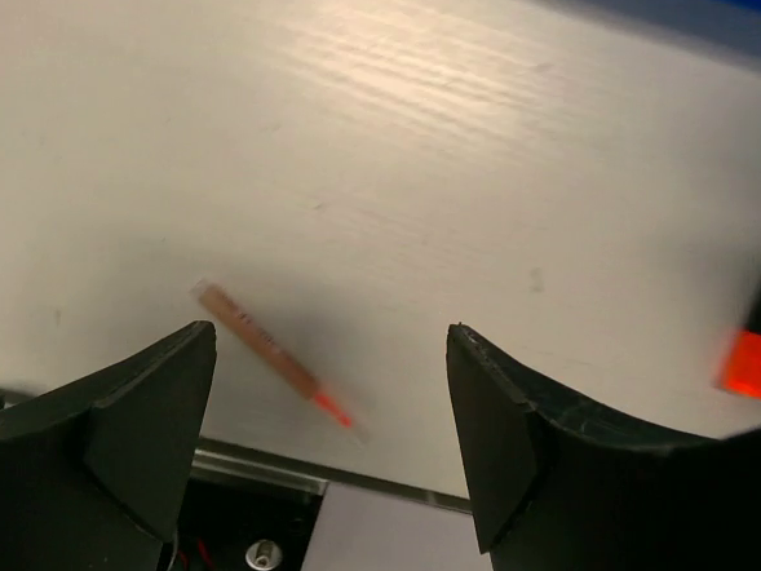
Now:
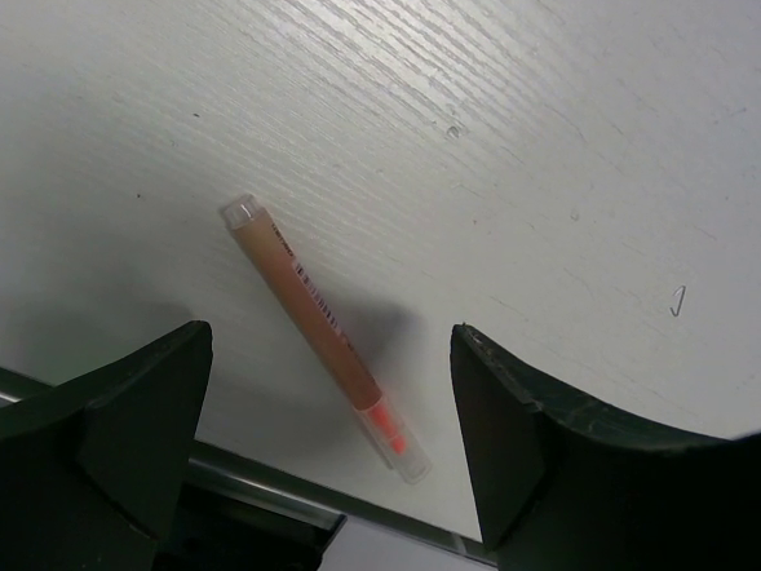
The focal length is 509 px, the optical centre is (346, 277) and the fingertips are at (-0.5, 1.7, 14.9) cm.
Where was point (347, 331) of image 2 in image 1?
[284, 347]
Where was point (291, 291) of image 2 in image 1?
[240, 329]
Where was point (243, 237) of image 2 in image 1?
[204, 302]
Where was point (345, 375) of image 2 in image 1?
[289, 376]
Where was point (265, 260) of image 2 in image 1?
[220, 314]
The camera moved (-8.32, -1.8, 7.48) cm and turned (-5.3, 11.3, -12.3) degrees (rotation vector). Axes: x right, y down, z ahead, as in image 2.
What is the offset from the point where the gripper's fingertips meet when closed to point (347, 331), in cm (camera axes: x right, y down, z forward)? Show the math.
Same point in image 1: (284, 347)
Lens distortion: small
Without the rotation = (284, 347) rotated by (5.3, -11.3, 12.3) degrees = (171, 275)
Disparity in x = 171 - 347 = -176 px
Pixels from centre = 171 - 346 = -175 px
Depth = (focal length × move right - pixels from centre × move ahead) / disparity = (509 × (-8.32) - (-175) × 7.48) / (-176) = (-4234.88 - (-1309)) / (-176) = -2925.88 / (-176) = 16.6 cm
Right of the camera = (x - centre x) × depth / focal length = (347 - 346) × 16.6 / 509 = 0.0 cm
Down from the camera = (y - centre y) × depth / focal length = (331 - 277) × 16.6 / 509 = 1.8 cm
From the fingertips = (right, down, depth) - fingertips = (0.0, 1.8, 16.6) - (-0.5, 1.7, 14.9) = (0.5, 0.1, 1.7) cm
Is that point where the fingertips would close? maybe
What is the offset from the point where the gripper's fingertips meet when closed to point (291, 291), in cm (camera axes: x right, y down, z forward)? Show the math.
Same point in image 1: (240, 329)
Lens distortion: small
Without the rotation = (240, 329) rotated by (5.3, -11.3, 12.3) degrees = (126, 247)
Disparity in x = 126 - 291 = -165 px
Pixels from centre = 126 - 346 = -220 px
Depth = (focal length × move right - pixels from centre × move ahead) / disparity = (509 × (-8.32) - (-220) × 7.48) / (-165) = (-4234.88 - (-1645.6)) / (-165) = -2589.28 / (-165) = 15.7 cm
Right of the camera = (x - centre x) × depth / focal length = (291 - 346) × 15.7 / 509 = -1.7 cm
Down from the camera = (y - centre y) × depth / focal length = (291 - 277) × 15.7 / 509 = 0.4 cm
From the fingertips = (right, down, depth) - fingertips = (-1.7, 0.4, 15.7) - (-0.5, 1.7, 14.9) = (-1.2, -1.3, 0.8) cm
Is that point where the fingertips would close? maybe
